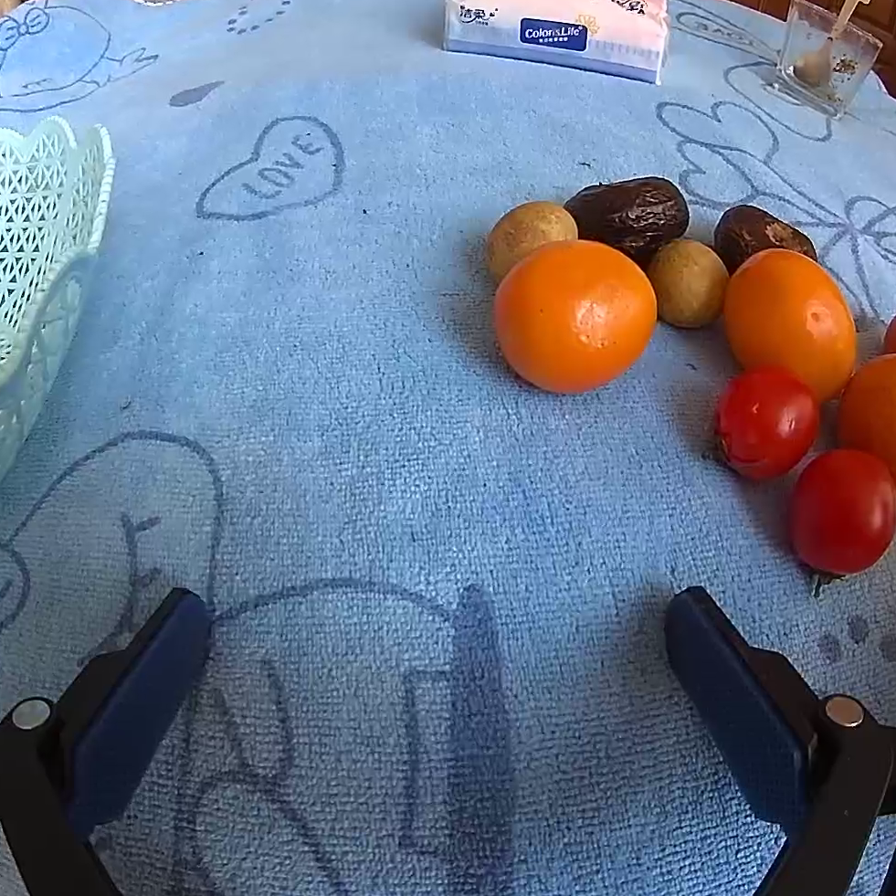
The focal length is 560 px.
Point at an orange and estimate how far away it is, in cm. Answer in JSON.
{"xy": [574, 310], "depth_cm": 11.9}
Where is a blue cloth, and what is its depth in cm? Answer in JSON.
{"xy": [437, 788], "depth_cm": 8.7}
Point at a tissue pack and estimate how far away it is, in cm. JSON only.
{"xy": [574, 13], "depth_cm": 23.6}
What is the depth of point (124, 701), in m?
0.070
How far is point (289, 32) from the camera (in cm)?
31.2
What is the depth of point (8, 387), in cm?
8.3
